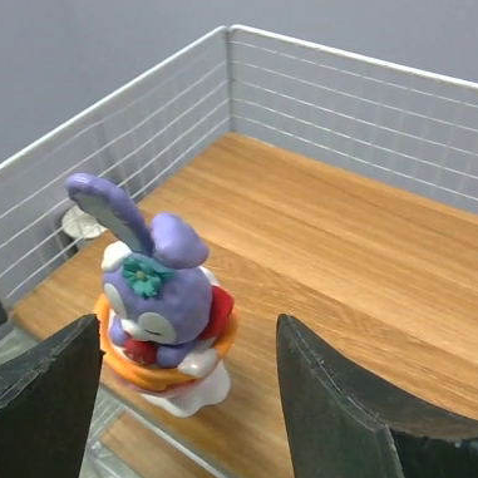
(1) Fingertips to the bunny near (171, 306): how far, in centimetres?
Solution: 1.0 cm
